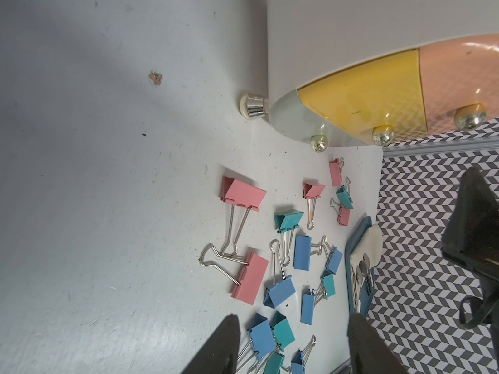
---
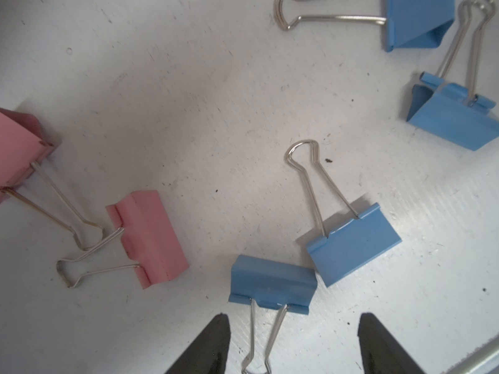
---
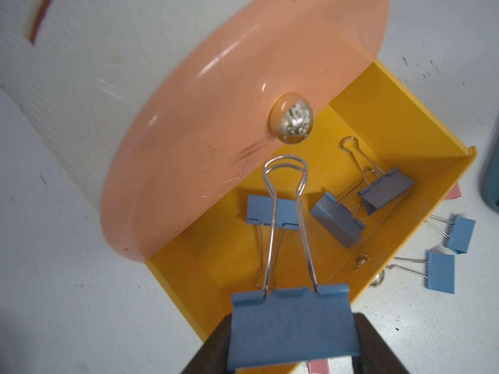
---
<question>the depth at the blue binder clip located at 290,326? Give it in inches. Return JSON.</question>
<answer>{"answer_in": 3.3}</answer>
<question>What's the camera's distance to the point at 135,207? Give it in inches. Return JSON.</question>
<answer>{"answer_in": 3.5}</answer>
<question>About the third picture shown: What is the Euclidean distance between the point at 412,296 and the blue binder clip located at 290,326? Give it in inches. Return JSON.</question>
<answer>{"answer_in": 11.4}</answer>
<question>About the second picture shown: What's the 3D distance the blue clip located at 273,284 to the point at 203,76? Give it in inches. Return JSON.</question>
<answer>{"answer_in": 4.9}</answer>
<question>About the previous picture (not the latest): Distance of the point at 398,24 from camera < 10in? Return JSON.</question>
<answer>{"answer": true}</answer>
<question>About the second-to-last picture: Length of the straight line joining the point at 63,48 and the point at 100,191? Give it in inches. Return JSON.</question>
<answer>{"answer_in": 3.2}</answer>
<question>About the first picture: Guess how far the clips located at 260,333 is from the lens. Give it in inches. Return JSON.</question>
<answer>{"answer_in": 10.2}</answer>
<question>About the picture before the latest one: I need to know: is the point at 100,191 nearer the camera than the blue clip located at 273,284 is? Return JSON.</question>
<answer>{"answer": false}</answer>
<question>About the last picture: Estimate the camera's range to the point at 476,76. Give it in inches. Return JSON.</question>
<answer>{"answer_in": 13.2}</answer>
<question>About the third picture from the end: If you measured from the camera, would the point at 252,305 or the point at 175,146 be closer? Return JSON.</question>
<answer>{"answer": "point at 175,146"}</answer>
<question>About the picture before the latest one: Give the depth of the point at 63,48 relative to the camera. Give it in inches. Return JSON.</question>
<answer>{"answer_in": 6.0}</answer>
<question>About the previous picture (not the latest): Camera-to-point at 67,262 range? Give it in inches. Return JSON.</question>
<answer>{"answer_in": 6.1}</answer>
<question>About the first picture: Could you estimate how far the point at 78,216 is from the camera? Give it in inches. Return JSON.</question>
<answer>{"answer_in": 6.1}</answer>
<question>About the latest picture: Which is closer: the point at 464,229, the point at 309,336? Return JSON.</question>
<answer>{"answer": "point at 309,336"}</answer>
